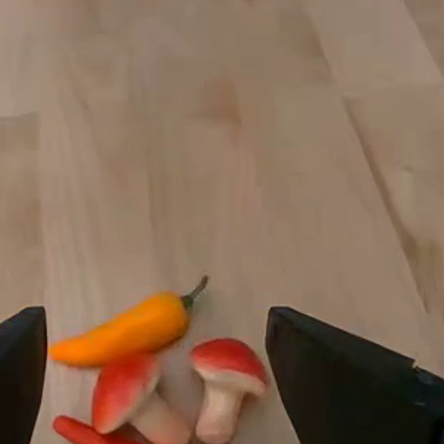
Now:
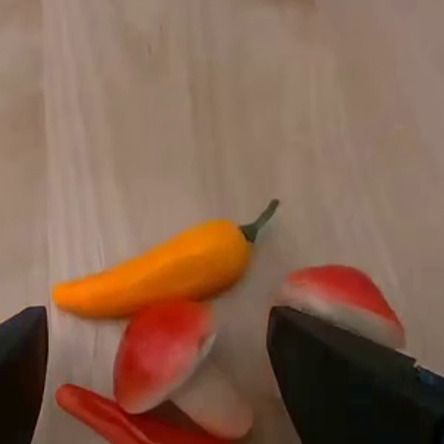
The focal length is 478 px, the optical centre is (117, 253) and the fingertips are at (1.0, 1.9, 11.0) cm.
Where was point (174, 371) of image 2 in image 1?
[131, 402]
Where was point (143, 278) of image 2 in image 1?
[112, 337]
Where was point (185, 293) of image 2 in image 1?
[140, 348]
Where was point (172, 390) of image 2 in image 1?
[130, 415]
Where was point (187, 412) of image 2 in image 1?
[141, 431]
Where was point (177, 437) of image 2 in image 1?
out of view
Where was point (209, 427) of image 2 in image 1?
[157, 442]
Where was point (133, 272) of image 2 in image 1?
[105, 333]
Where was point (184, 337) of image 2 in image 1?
[139, 378]
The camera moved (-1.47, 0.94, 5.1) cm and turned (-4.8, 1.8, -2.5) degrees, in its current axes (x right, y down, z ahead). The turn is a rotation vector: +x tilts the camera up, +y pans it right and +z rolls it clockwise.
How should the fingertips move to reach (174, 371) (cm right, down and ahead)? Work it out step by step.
Same point in image 1: (131, 402)
Lens distortion: small
Without the rotation = (131, 402) rotated by (4.8, -1.8, 2.5) degrees = (110, 359)
Parallax in x = 110 - 174 = -64 px
Pixels from centre = 110 - 117 = -7 px
Depth = (focal length × move right - pixels from centre × move ahead) / parallax = (478 × (-1.47) - (-7) × 5.1) / (-64) = (-702.66 - (-35.7)) / (-64) = -666.96 / (-64) = 10.4 cm
Right of the camera = (x - centre x) × depth / focal length = (174 - 117) × 10.4 / 478 = 1.2 cm
Down from the camera = (y - centre y) × depth / focal length = (371 - 253) × 10.4 / 478 = 2.6 cm
Offset = (right, down, depth) - fingertips = (1.2, 2.6, 10.4) - (1.0, 1.9, 11.0) = (0.2, 0.7, -0.6) cm
Between the fingers? yes
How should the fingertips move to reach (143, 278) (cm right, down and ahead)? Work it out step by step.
Same point in image 1: (112, 337)
Lens distortion: small
Without the rotation = (112, 337) rotated by (4.8, -1.8, 2.5) degrees = (94, 296)
Parallax in x = 94 - 143 = -49 px
Pixels from centre = 94 - 117 = -23 px
Depth = (focal length × move right - pixels from centre × move ahead) / parallax = (478 × (-1.47) - (-23) × 5.1) / (-49) = (-702.66 - (-117.3)) / (-49) = -585.36 / (-49) = 11.9 cm
Right of the camera = (x - centre x) × depth / focal length = (143 - 117) × 11.9 / 478 = 0.6 cm
Down from the camera = (y - centre y) × depth / focal length = (278 - 253) × 11.9 / 478 = 0.6 cm
Offset = (right, down, depth) - fingertips = (0.6, 0.6, 11.9) - (1.0, 1.9, 11.0) = (-0.4, -1.3, 0.9) cm
Between the fingers? maybe
